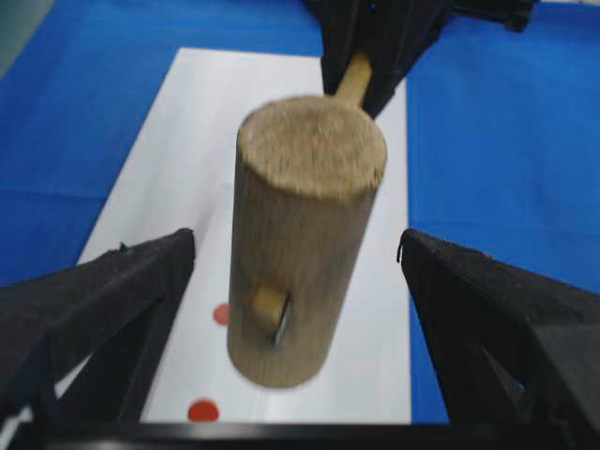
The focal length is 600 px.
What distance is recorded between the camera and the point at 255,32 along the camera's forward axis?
2.046 feet

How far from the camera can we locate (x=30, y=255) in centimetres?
41.8

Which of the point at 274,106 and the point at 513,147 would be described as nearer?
the point at 274,106

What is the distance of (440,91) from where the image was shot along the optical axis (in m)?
0.55

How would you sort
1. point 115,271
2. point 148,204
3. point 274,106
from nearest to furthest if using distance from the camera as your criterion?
point 115,271, point 274,106, point 148,204

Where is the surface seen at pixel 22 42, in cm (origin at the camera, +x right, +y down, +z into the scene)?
(-27.4, -18.4, 60.7)

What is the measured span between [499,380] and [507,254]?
0.31 m

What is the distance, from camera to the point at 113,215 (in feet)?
1.46

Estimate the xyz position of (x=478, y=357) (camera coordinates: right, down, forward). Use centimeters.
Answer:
(4.1, 3.0, 13.1)

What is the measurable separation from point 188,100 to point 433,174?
22.8 centimetres

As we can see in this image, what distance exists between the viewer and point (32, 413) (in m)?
0.09

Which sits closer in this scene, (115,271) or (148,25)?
(115,271)

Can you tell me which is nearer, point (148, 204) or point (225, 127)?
point (148, 204)

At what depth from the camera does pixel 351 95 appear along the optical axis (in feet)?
0.79

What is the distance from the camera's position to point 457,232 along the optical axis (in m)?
0.44

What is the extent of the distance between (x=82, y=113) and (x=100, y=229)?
0.479 ft

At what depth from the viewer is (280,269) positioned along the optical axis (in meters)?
0.16

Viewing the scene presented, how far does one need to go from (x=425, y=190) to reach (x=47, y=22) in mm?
446

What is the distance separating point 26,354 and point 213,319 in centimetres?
27.9

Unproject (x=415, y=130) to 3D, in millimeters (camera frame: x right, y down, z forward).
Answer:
(108, -79, 514)

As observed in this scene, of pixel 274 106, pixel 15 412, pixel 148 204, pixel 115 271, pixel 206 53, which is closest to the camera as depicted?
pixel 15 412

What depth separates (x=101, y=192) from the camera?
0.46 metres

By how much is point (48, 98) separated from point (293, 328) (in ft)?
1.48
